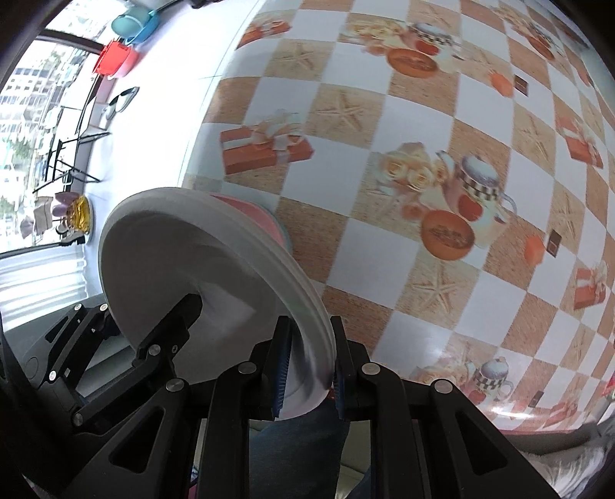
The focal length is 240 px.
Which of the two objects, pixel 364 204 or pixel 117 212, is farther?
pixel 364 204

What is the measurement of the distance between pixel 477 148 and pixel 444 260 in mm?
104

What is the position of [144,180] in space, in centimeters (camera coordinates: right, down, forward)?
(-95.0, -47.5, 108.2)

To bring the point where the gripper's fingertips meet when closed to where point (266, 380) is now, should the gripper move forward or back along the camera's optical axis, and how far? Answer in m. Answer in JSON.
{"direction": "back", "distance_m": 0.052}

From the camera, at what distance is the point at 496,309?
0.534 ft

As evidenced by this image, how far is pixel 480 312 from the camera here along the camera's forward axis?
168mm

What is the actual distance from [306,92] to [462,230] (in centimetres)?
18.2

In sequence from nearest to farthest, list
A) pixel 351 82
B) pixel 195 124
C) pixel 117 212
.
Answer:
pixel 117 212
pixel 351 82
pixel 195 124

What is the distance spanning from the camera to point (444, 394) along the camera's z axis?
0.061 metres

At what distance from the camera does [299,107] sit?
183mm

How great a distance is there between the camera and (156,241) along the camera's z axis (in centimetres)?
12.6

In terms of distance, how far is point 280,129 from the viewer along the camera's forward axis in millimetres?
192

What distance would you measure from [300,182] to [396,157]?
8.3 centimetres

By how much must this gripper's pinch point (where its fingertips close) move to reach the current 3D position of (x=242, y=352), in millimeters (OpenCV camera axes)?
(-46, 24, 20)

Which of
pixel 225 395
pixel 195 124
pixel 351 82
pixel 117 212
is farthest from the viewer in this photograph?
pixel 195 124

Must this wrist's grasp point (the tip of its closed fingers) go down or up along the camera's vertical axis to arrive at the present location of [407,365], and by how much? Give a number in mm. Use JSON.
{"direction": "down", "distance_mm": 59}

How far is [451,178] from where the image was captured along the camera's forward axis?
161 millimetres

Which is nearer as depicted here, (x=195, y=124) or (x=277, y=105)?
(x=277, y=105)

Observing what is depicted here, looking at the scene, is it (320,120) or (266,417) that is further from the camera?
(320,120)

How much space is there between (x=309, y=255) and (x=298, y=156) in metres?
0.087

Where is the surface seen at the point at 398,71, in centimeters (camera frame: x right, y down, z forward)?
(7.9, -17.2, 15.2)

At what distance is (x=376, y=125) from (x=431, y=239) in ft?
0.342

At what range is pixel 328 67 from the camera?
167 mm

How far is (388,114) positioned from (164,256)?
0.661 feet

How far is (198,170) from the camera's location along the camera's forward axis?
0.217 m

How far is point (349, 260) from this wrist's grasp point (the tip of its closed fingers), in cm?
8.3

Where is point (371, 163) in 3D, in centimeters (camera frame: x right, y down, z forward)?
(5.0, -8.0, 17.7)
